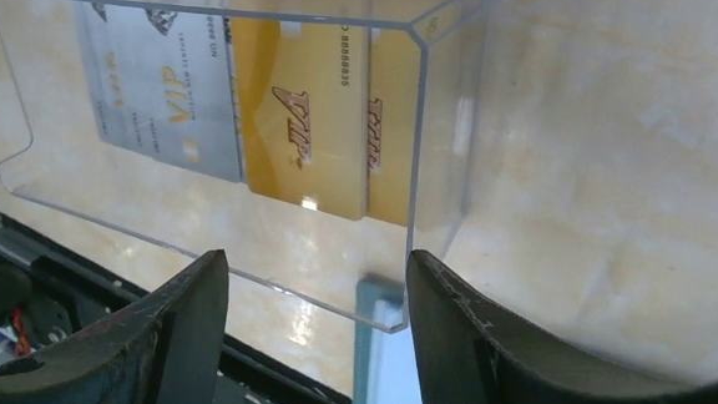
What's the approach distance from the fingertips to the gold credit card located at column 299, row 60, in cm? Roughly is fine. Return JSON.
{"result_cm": 8}
